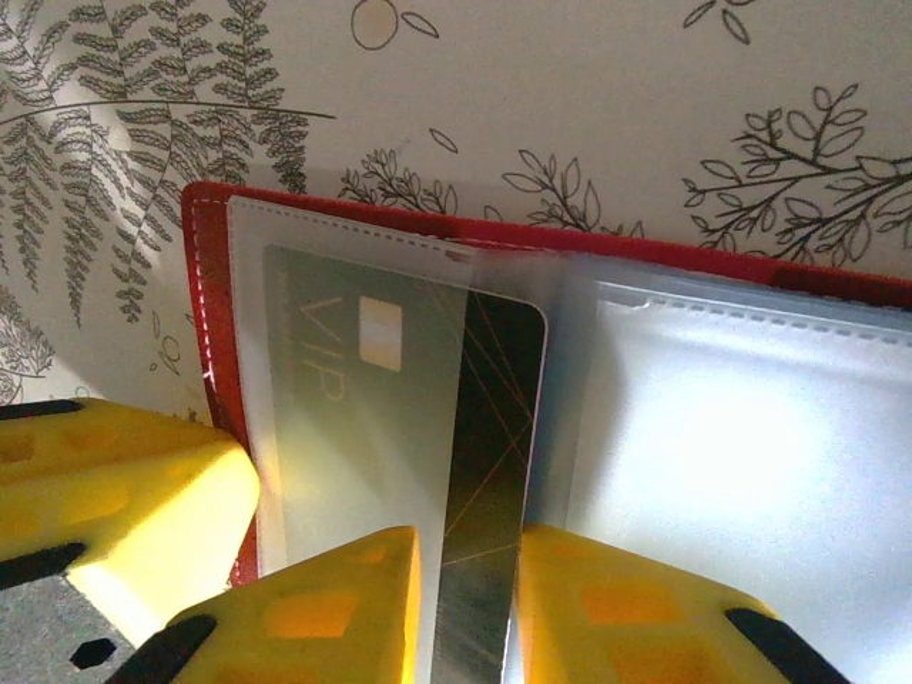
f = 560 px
How far into the scene is the dark VIP credit card near (492, 413), counting from the camera?
Answer:
8.0 centimetres from the camera.
In gripper terms, how much left/right and up/down until the tool tip points at the dark VIP credit card near (492, 413)?
Answer:
Needs 0.3 centimetres right and 2.8 centimetres up to point at the dark VIP credit card near (492, 413).
